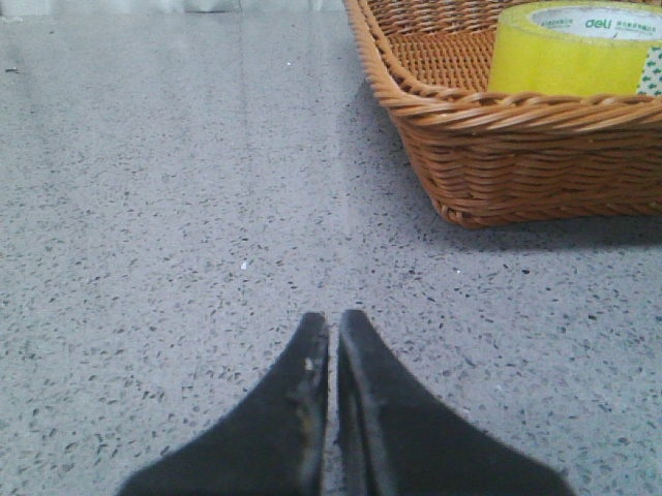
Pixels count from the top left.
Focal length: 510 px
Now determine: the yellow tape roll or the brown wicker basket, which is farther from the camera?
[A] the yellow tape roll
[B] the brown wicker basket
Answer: A
